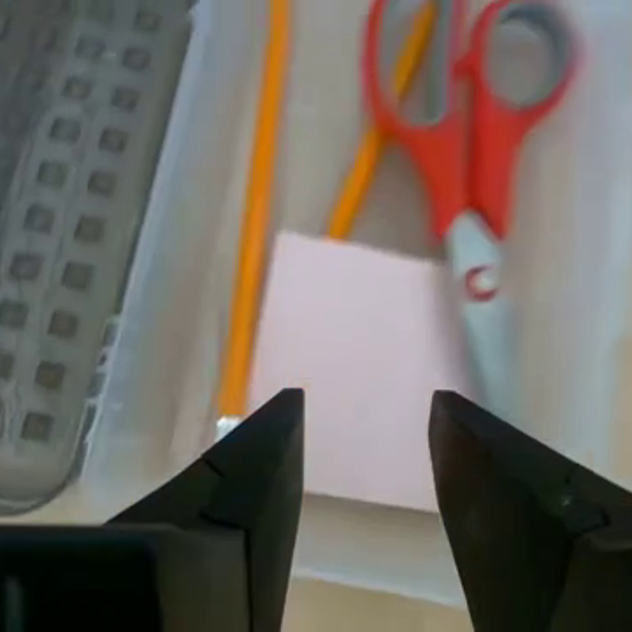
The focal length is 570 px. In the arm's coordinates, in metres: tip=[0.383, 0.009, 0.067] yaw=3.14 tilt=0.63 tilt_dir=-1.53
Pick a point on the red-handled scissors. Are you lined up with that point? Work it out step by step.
Red-handled scissors: at (471, 123)
Where the gripper would land if lowered straight down: (360, 442)
Gap right in the picture ≈ 0.039 m
Gap up in the picture ≈ 0.101 m
Picture right, in the arm's axes = (cos(yaw), sin(yaw)) = (cos(3.14), sin(3.14)) = (-1.000, 0.002)
Picture up, in the arm's axes = (-sin(yaw), cos(yaw)) = (-0.002, -1.000)
Move = gap right * picture right + gap up * picture up = 0.039 * (-1.000, 0.002) + 0.101 * (-0.002, -1.000) = (-0.039, -0.101) m
Goal = tip + move = (0.383, 0.009) + (-0.039, -0.101) = (0.344, -0.092) m
Distance to move = sqrt((-0.039)^2 + (-0.101)^2) = 0.108 m
Lined up (within 0.02 m)? 0.108 >= 0.02, so no
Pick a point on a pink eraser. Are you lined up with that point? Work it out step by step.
Pink eraser: at (348, 373)
Where the gripper would land if lowered straight down: (360, 442)
Gap right in the picture ≈ -0.003 m
Gap up in the picture ≈ 0.020 m
Picture right, in the arm's axes = (cos(yaw), sin(yaw)) = (cos(3.14), sin(3.14)) = (-1.000, 0.002)
Picture up, in the arm's axes = (-sin(yaw), cos(yaw)) = (-0.002, -1.000)
Move = gap right * picture right + gap up * picture up = -0.003 * (-1.000, 0.002) + 0.020 * (-0.002, -1.000) = (0.003, -0.020) m
Goal = tip + move = (0.383, 0.009) + (0.003, -0.020) = (0.386, -0.011) m
Distance to move = sqrt(0.003^2 + (-0.020)^2) = 0.02022 m
Lined up (within 0.02 m)? 0.02022 >= 0.02, so no
